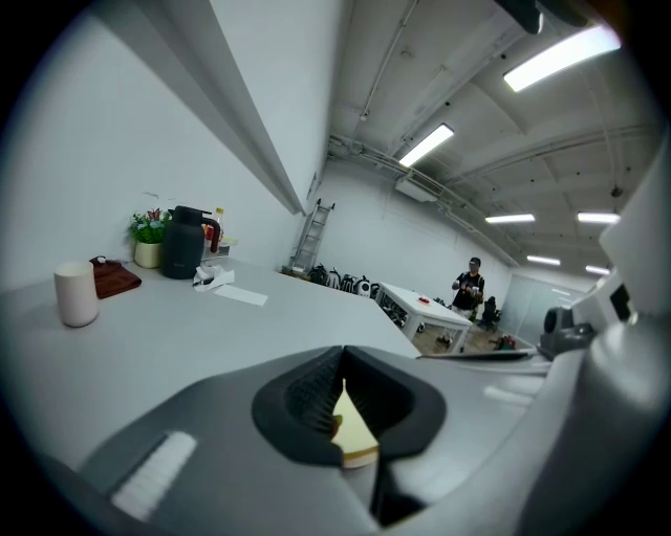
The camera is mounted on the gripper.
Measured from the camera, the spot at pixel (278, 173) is 1.2 meters away.
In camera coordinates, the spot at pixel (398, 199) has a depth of 3.6 meters.
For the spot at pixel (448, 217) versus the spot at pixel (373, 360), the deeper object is the spot at pixel (448, 217).
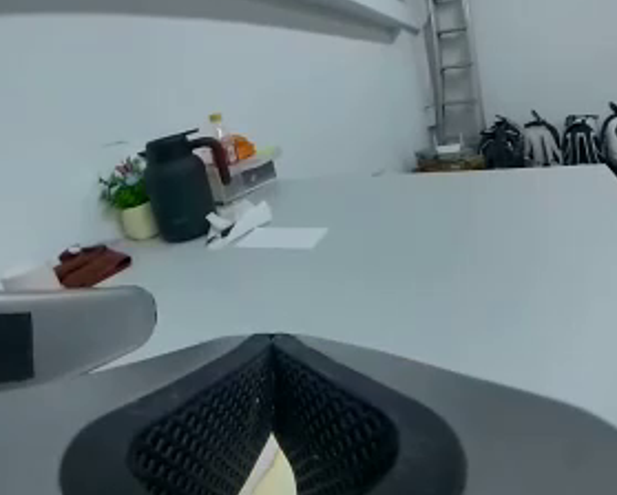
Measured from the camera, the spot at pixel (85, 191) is 0.7 meters away.
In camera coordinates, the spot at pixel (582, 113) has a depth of 2.5 meters.
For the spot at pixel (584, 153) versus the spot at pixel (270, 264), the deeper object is the spot at pixel (584, 153).
